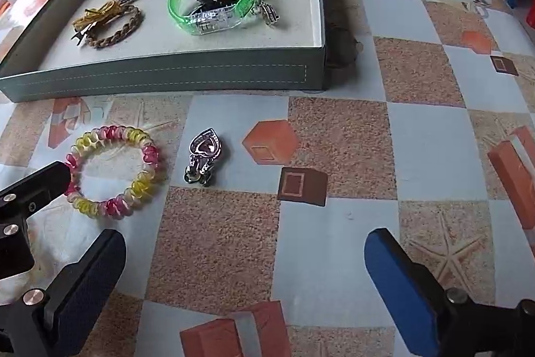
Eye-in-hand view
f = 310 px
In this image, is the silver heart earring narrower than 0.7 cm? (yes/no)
No
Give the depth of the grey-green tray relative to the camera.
The grey-green tray sits about 19.5 cm away.
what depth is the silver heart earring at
It's 17.2 cm away.
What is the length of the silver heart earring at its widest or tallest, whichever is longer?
around 3.3 cm
